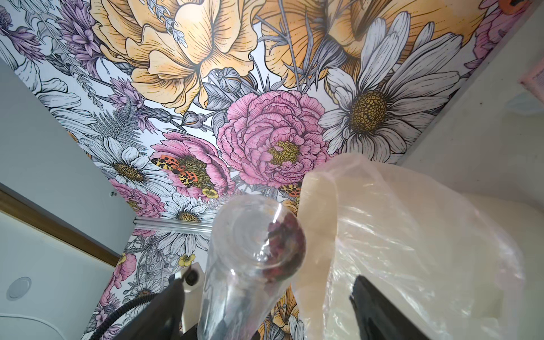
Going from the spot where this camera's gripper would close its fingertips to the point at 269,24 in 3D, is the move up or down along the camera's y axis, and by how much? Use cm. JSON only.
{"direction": "up", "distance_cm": 29.7}

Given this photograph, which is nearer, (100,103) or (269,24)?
(269,24)

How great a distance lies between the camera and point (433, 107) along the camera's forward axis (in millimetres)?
405

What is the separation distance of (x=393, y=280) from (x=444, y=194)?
0.317 feet

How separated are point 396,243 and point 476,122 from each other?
0.319 m

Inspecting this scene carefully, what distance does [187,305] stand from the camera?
0.271 meters

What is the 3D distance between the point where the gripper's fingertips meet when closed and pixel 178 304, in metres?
0.042

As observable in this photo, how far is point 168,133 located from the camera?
0.529 m

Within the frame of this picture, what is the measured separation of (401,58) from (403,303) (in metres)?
0.377

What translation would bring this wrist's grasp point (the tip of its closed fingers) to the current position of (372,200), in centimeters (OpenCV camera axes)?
(9.8, -3.1, 8.3)

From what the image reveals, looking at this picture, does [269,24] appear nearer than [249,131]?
Yes

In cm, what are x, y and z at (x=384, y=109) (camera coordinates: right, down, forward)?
(26.1, -14.0, 42.0)

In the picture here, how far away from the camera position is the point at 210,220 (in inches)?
34.84

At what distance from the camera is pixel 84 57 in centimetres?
39.4

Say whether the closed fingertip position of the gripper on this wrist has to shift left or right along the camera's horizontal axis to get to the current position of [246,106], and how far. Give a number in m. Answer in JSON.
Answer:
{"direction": "left", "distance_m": 0.048}

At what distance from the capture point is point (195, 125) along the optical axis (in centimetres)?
49.9

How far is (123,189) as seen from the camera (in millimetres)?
757

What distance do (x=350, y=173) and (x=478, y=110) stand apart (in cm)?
30.4

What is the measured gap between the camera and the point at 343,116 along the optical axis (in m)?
0.442

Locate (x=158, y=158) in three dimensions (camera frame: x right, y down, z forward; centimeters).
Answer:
(-34.7, -5.6, 60.9)

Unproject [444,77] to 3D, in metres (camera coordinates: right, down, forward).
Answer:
(0.337, -0.178, 0.360)

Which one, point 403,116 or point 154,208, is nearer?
point 403,116

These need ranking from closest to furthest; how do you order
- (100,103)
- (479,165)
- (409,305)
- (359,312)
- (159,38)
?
(359,312)
(409,305)
(479,165)
(159,38)
(100,103)

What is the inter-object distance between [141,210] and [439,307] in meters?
1.016

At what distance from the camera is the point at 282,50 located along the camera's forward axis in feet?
1.169

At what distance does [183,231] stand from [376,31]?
37.28 inches

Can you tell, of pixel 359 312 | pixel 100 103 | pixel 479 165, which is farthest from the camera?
pixel 100 103
